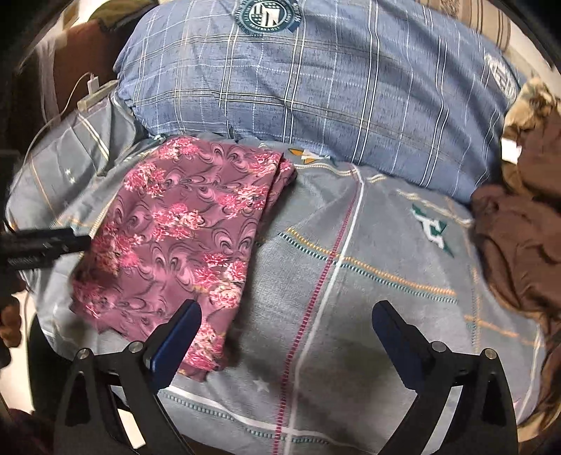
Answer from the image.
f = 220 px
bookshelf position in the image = not in view
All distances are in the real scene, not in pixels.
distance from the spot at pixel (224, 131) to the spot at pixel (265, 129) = 10.0 centimeters
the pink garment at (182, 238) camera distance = 20.3 centimeters
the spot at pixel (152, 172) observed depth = 24.0 centimeters
